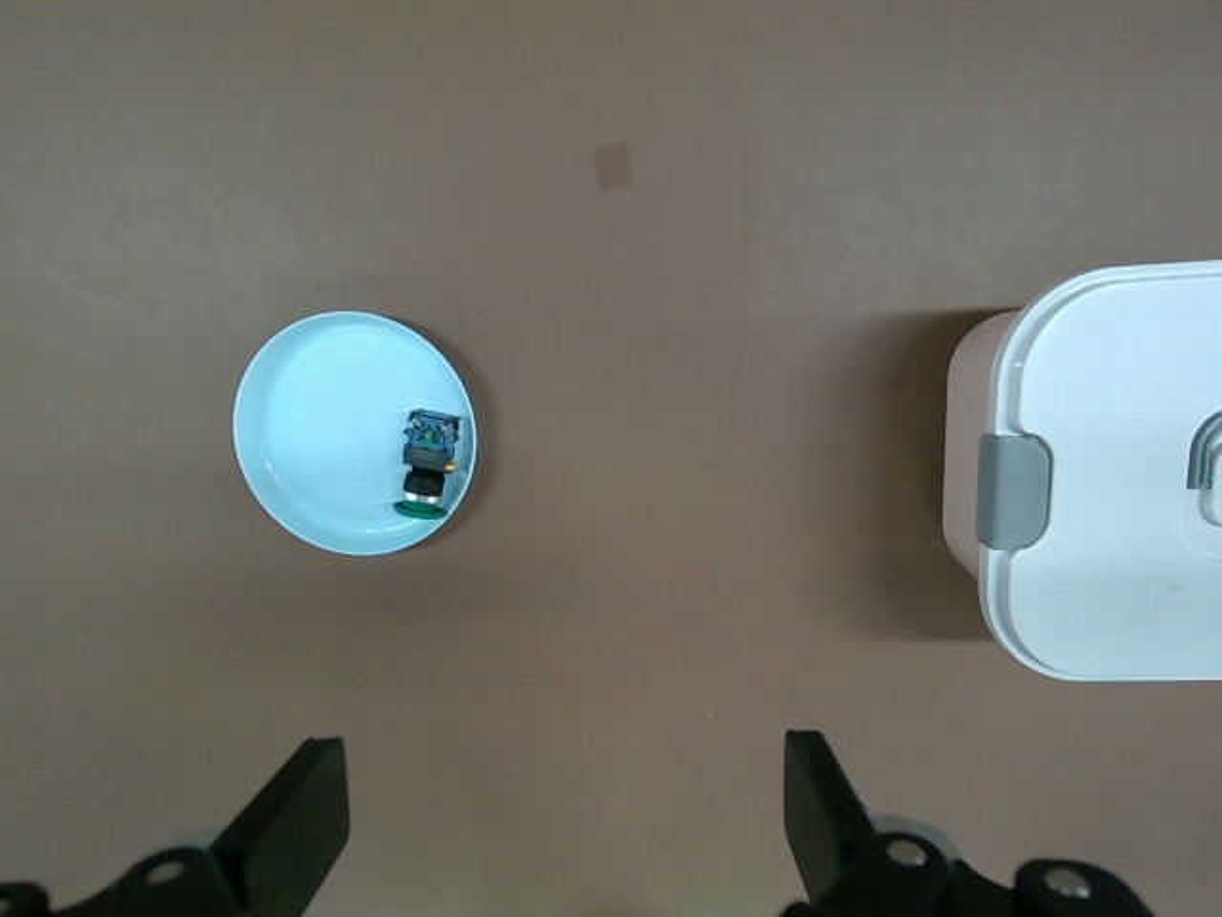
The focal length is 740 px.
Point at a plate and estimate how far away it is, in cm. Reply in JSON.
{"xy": [308, 423], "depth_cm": 56.5}
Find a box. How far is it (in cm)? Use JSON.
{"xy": [1127, 480], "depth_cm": 40.4}
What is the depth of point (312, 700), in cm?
61.1
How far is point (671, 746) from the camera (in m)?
0.608
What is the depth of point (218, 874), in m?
0.103
